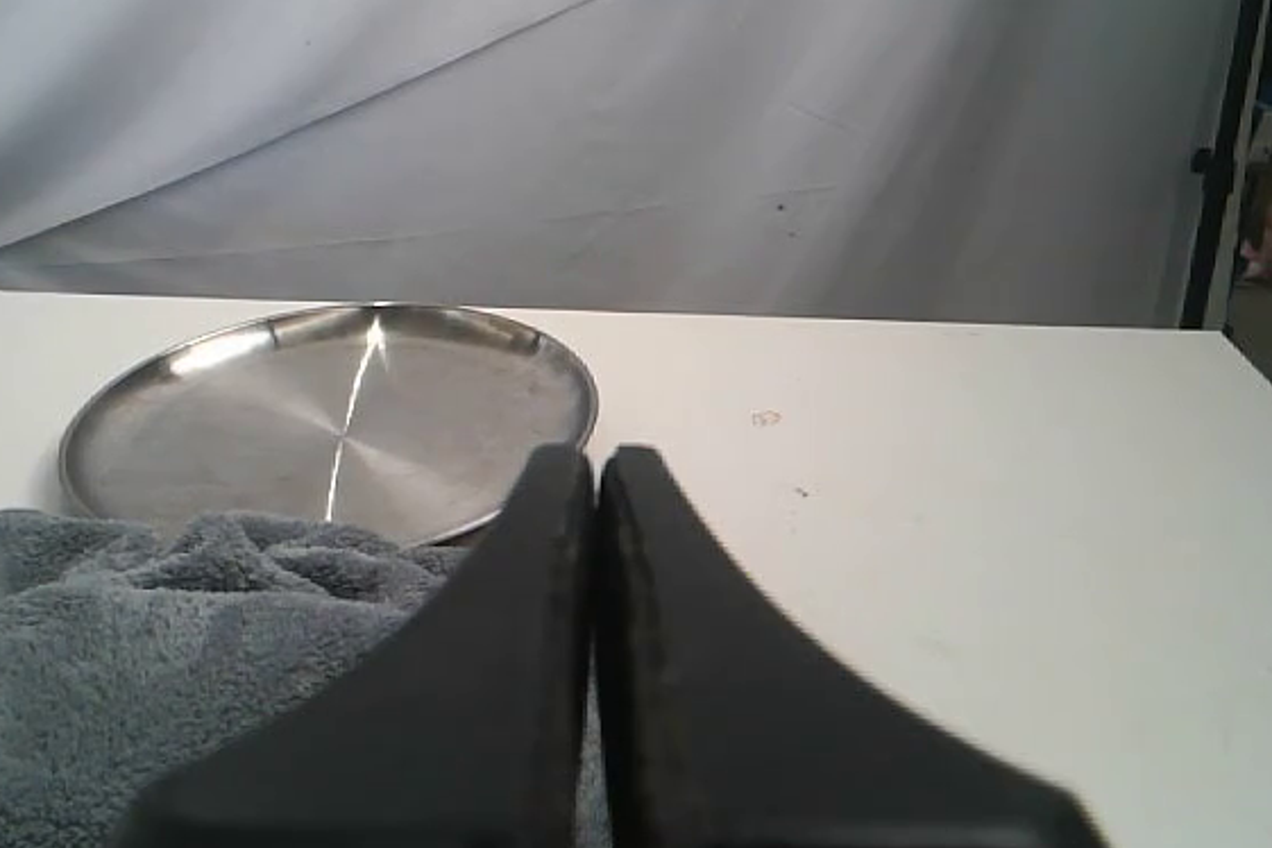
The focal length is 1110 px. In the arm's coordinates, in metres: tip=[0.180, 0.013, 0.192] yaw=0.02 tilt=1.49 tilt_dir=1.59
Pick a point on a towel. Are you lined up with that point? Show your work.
Towel: pixel (51, 663)
Where the gripper would land if lowered vertically: below the picture
Gap right in the picture ≈ -0.141 m
Gap up in the picture ≈ 0.132 m
Picture right, in the arm's axes = (cos(yaw), sin(yaw)) = (cos(0.02), sin(0.02)) = (1.000, 0.020)
Picture up, in the arm's axes = (-sin(yaw), cos(yaw)) = (-0.020, 1.000)
Move = gap right × picture right + gap up × picture up = -0.141 × (1.000, 0.020) + 0.132 × (-0.020, 1.000) = (-0.144, 0.129) m
Target = tip + move = (0.180, 0.013) + (-0.144, 0.129) = (0.036, 0.142) m
Length of the move = √((-0.144)² + 0.129²) = 0.193 m
Lined up (within 0.02 m)? 0.193 ≥ 0.02, so no
